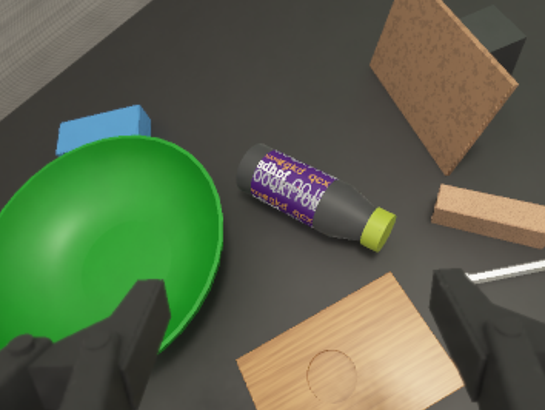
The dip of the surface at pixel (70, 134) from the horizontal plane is 0°.
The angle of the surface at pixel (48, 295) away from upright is 60°.
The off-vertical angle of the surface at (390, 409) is 90°.
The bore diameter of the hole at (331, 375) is 3.2 centimeters.
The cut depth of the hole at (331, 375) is 0.5 centimeters.
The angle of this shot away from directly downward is 29°.
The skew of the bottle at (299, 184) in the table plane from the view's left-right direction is 34°.
